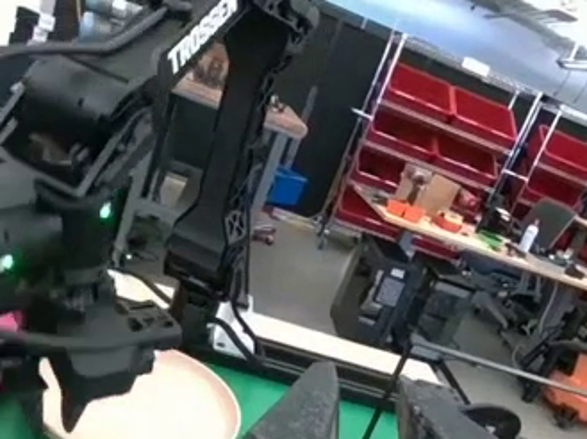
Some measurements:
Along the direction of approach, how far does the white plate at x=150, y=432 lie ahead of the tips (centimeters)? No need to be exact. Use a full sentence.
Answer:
The forward distance from the fingertips along the gripper's pointing direction to the white plate at x=150, y=432 is 32 cm.
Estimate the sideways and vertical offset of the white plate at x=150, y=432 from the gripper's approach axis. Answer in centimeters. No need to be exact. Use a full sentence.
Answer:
In the end effector's frame, pointing the fingers straight at the white plate at x=150, y=432 calls for a shift of 14 cm left and 24 cm down.
